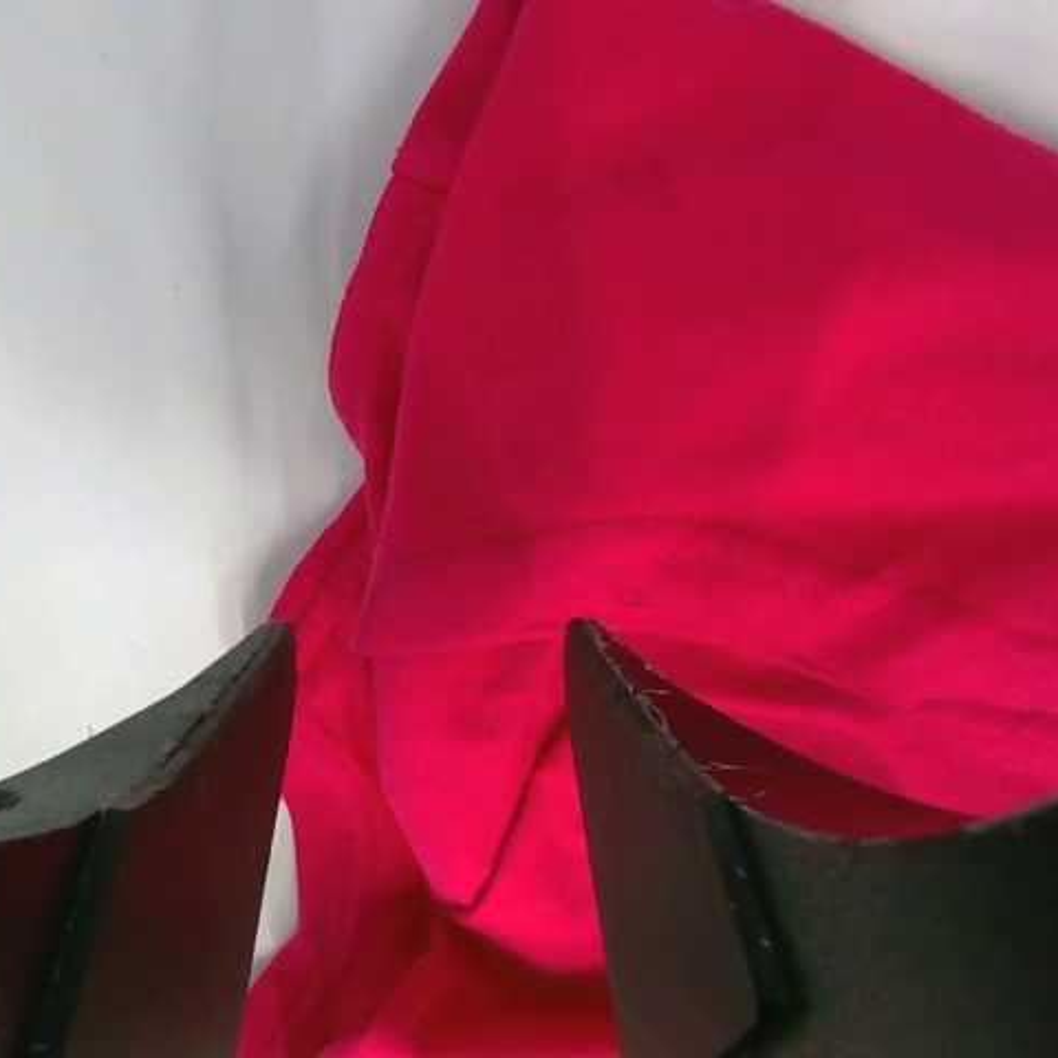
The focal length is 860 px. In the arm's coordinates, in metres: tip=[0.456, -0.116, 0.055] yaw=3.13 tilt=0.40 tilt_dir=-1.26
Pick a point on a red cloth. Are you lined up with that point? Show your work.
Red cloth: pixel (735, 347)
Where the gripper would land: (433, 608)
Error right in the picture ≈ 0.047 m
Error up in the picture ≈ 0.048 m
Picture right, in the arm's axes = (cos(yaw), sin(yaw)) = (cos(3.13), sin(3.13)) = (-1.000, 0.012)
Picture up, in the arm's axes = (-sin(yaw), cos(yaw)) = (-0.012, -1.000)
Move = error right × picture right + error up × picture up = 0.047 × (-1.000, 0.012) + 0.048 × (-0.012, -1.000) = (-0.048, -0.047) m
Goal = tip + move = (0.456, -0.116) + (-0.048, -0.047) = (0.408, -0.163) m
Distance to move = √((-0.048)² + (-0.047)²) = 0.067 m
Lined up (within 0.02 m)? 0.067 ≥ 0.02, so no
